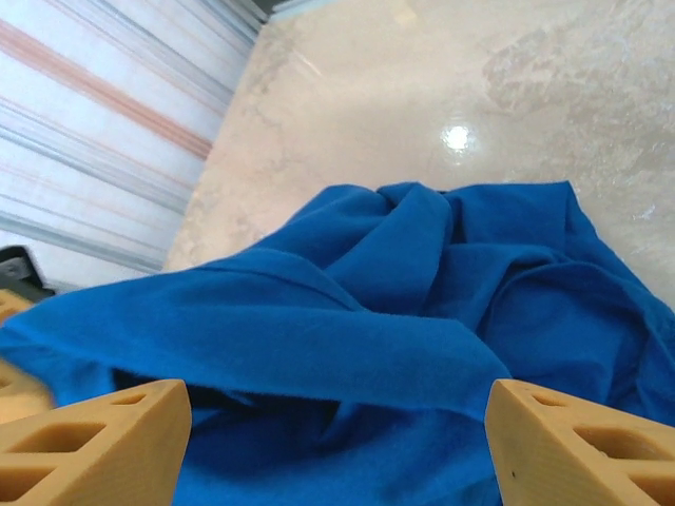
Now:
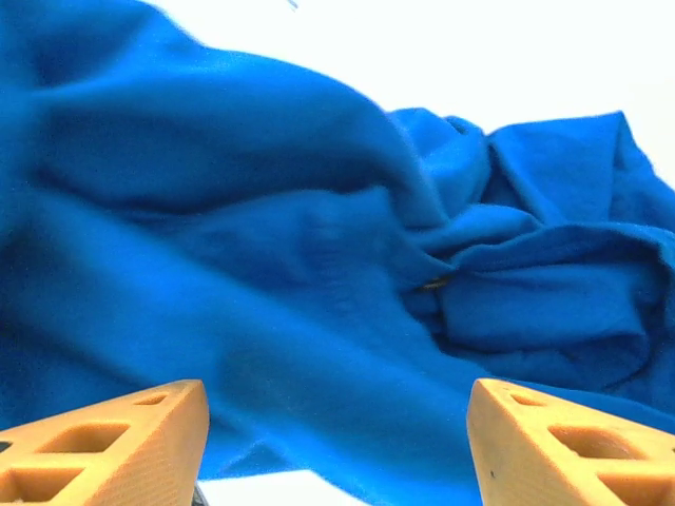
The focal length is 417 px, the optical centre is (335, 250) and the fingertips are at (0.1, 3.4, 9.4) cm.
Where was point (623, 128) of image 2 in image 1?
[571, 196]
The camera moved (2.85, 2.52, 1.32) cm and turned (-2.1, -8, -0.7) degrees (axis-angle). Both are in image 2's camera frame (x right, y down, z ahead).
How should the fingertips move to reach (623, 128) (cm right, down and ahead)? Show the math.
Same point in image 1: (571, 196)
Lens distortion: small
Without the rotation = (571, 196) rotated by (2.1, 8, 0.7) degrees = (658, 178)
Disparity in y = 178 - 128 = 50 px
Pixels from centre = 178 - 250 = -72 px
Depth = (focal length · move down - pixels from centre · move ahead) / disparity = (417 · 2.52 - (-72) · 1.32) / 50 = (1050.84 - (-95.04)) / 50 = 1145.88 / 50 = 22.9 cm
Right of the camera ≈ 16.1 cm
Down from the camera ≈ -6.8 cm
From the fingertips = (right, down, depth) - fingertips = (16.1, -6.8, 22.9) - (0.1, 3.4, 9.4) = (16.0, -10.2, 13.5) cm
If I closed now, would that point be between the fingertips? no
